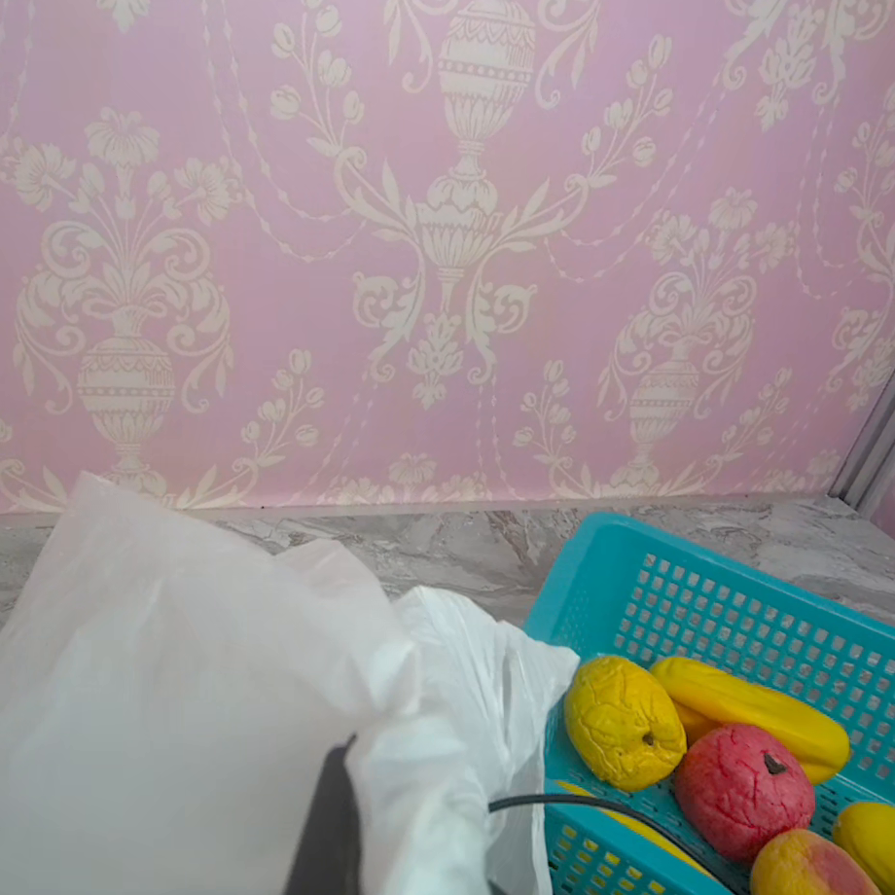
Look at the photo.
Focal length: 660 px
<question>Would cropping away the left half of this picture keep the red fruit located at (x=744, y=793) in view?</question>
<answer>yes</answer>
<question>Would you be wrong to say the peach-coloured fruit located at (x=809, y=882) is in neither the centre nor the left of the picture?</question>
<answer>no</answer>
<question>Which of the two gets the smaller horizontal pixel coordinate, the yellow round fruit located at (x=621, y=712) or the peach-coloured fruit located at (x=809, y=882)?</question>
<answer>the yellow round fruit</answer>
